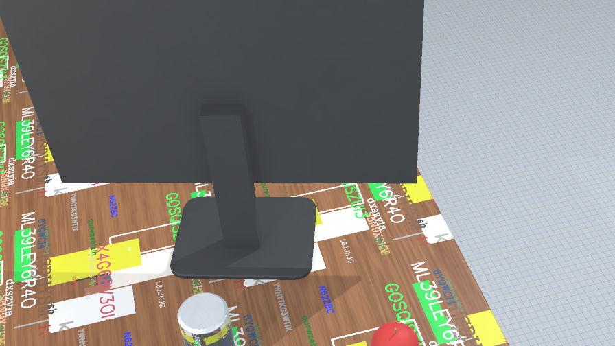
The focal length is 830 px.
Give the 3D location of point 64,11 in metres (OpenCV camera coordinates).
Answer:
(-0.305, -0.203, 1.035)

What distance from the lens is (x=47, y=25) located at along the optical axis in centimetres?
105.2

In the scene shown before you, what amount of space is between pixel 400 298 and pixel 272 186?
0.315 m

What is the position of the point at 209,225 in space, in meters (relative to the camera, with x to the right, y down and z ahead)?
(-0.158, 0.085, 1.330)

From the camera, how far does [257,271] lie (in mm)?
1254

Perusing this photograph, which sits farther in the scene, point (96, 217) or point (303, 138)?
point (96, 217)

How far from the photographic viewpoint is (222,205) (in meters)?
1.224

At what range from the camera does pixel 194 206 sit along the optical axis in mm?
1363

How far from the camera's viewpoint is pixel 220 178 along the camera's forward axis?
1186 mm

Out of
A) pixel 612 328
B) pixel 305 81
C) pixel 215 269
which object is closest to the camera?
pixel 305 81

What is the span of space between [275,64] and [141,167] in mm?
284

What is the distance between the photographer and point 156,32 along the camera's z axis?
3.440ft

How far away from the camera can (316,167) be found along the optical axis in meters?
1.195

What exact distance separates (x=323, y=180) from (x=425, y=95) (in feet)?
4.976

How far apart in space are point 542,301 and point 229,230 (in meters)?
1.080

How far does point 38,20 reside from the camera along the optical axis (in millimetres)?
1048

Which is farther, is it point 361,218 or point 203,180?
point 361,218

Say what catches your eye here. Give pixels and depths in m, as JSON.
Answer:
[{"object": "monitor", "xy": [226, 109], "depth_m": 1.112}]
